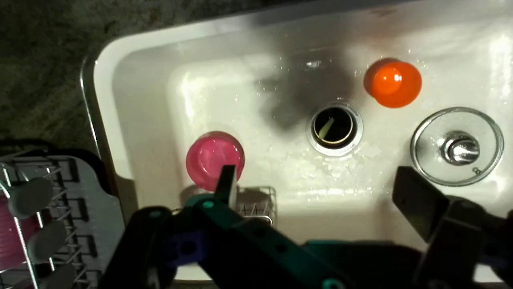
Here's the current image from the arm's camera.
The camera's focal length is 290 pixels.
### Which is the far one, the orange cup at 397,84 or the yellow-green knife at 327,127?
My answer is the yellow-green knife.

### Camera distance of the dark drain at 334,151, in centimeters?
Maybe 61.2 cm.

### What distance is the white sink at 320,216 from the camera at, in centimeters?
62.6 cm or so.

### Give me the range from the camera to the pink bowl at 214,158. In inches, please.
I'd say 25.4 in.

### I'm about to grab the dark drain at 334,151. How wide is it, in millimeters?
107 mm, roughly.

